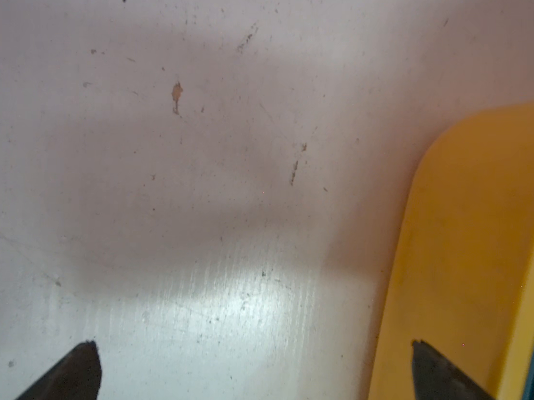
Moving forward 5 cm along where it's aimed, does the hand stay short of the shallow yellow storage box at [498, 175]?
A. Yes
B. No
B. No
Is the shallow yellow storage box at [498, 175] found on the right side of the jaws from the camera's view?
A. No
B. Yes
B. Yes
